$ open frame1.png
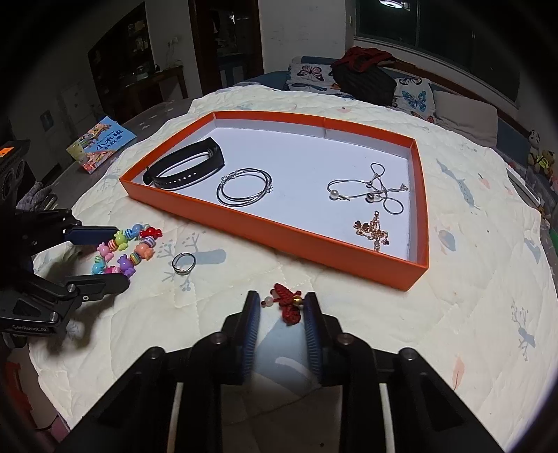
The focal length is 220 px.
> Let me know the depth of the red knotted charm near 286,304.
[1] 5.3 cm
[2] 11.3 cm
2
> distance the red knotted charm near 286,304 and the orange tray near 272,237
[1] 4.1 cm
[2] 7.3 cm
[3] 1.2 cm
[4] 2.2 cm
1
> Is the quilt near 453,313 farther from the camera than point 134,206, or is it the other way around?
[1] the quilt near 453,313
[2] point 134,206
2
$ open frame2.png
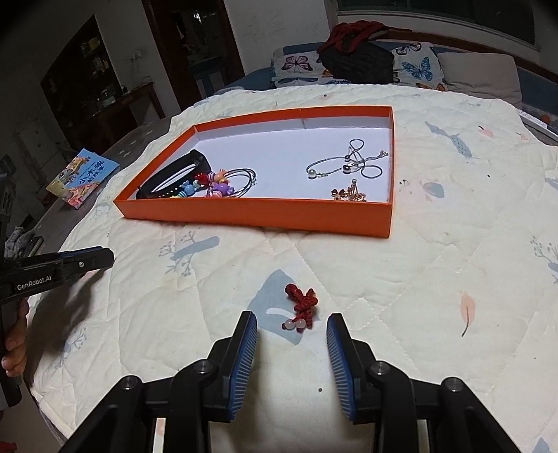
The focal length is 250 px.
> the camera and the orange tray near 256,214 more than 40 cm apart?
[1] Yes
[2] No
2
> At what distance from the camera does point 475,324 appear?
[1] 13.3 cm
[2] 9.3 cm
2
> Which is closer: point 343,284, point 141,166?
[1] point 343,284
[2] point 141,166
1
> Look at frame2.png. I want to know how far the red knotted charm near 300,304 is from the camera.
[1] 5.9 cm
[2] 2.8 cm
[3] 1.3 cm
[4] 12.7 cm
4
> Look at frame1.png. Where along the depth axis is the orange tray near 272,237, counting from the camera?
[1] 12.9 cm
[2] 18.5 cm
1
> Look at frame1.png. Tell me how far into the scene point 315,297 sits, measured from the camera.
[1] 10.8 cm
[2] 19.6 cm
1
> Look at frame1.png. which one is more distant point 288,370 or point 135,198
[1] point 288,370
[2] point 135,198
2
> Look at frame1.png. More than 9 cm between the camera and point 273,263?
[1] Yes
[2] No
1
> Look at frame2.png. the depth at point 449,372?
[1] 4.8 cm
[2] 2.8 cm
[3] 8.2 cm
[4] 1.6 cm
3
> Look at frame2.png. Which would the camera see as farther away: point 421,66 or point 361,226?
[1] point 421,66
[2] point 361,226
1
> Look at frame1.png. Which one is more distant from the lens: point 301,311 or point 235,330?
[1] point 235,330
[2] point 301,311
2
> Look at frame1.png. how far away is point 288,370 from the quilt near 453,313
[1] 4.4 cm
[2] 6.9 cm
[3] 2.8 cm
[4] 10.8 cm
4
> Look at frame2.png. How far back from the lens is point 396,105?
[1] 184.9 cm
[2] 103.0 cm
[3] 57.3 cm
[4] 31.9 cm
4
